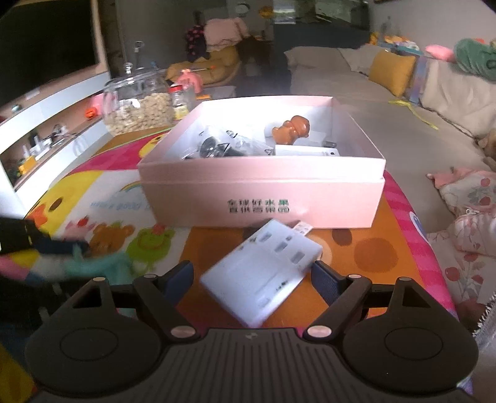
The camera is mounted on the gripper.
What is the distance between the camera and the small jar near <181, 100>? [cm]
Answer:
84 cm
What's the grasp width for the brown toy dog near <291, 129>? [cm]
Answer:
3 cm
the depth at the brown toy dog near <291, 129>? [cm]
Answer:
27 cm
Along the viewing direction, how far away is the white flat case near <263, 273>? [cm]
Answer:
15 cm
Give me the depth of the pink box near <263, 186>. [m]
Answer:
0.17 m
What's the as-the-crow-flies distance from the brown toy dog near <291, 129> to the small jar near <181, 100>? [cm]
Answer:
75 cm
